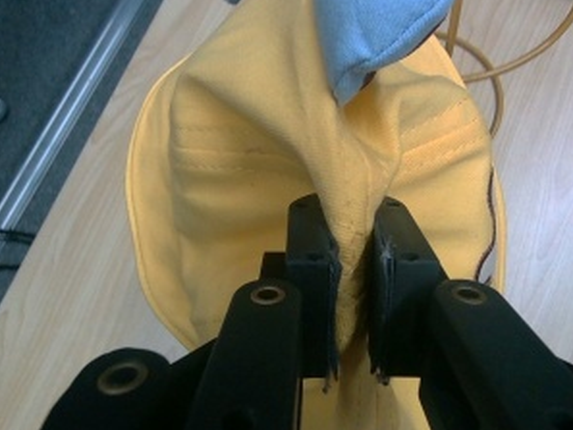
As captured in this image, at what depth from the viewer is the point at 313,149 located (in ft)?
0.305

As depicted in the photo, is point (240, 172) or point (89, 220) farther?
point (89, 220)

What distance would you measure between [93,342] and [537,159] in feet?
1.520

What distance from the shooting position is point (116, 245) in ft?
1.450

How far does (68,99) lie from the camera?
1229mm

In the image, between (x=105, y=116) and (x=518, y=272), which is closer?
(x=518, y=272)

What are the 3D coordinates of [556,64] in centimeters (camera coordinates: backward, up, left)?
(-39.4, 14.7, -26.3)

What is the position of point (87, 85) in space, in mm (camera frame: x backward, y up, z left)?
(-1226, 372, 570)

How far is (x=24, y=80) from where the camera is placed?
127.3 cm

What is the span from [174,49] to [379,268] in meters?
0.469

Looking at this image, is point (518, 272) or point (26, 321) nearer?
point (518, 272)

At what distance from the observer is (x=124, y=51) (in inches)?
48.44

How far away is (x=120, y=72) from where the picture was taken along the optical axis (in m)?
1.216

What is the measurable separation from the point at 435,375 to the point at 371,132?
5.8 centimetres

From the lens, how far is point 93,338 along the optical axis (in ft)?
1.394

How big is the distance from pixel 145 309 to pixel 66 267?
0.337 ft

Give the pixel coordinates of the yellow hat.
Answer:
[282, 159]

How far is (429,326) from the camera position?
0.244 ft
